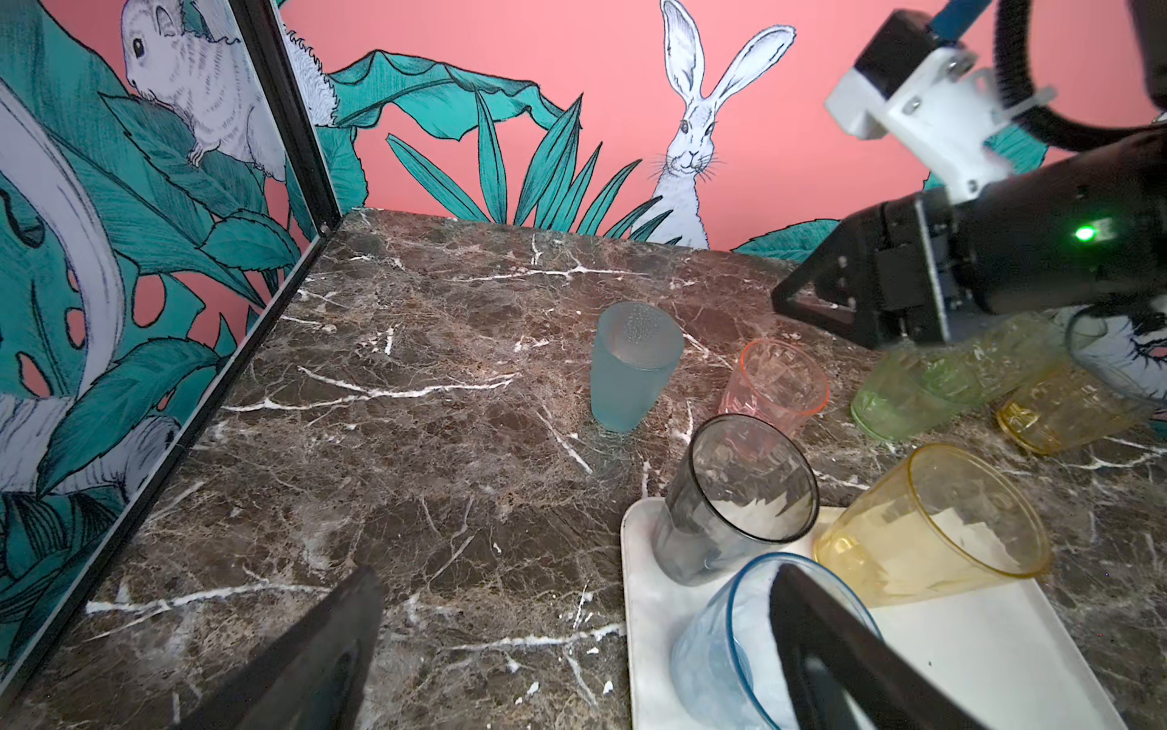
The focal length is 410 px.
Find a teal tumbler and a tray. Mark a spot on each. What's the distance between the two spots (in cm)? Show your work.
Teal tumbler: at (638, 348), depth ≈ 35.9 cm
Tray: at (986, 642), depth ≈ 34.5 cm
Offset in the image plane ≈ 37.3 cm
Depth offset = 35.9 - 34.5 = 1.4 cm
Total distance = √(offset in the image plane² + depth offset²) = √(37.3² + 1.4²) = 37.3 cm
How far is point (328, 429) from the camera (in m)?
0.401
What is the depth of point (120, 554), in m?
0.319
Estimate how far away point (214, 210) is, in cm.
44.9
